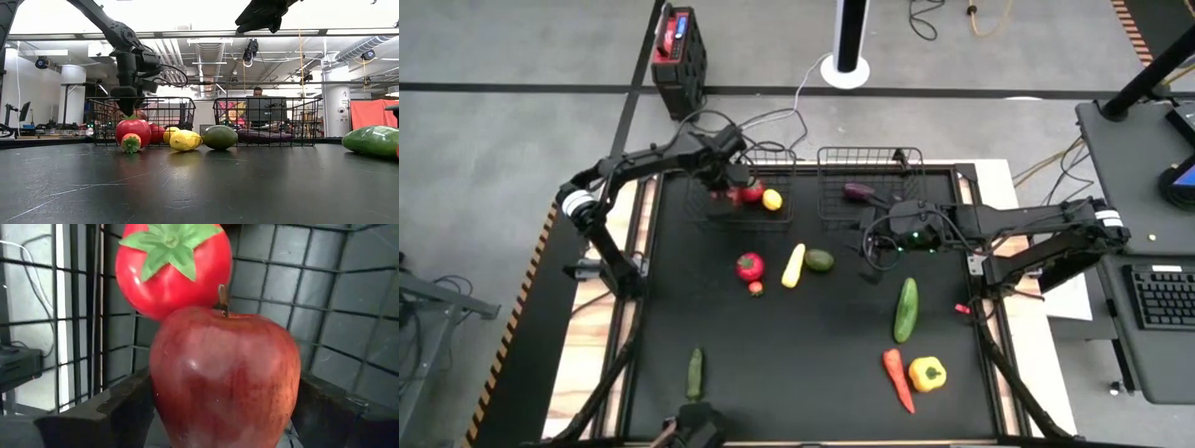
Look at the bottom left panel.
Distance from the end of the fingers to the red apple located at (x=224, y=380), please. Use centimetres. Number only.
4.4
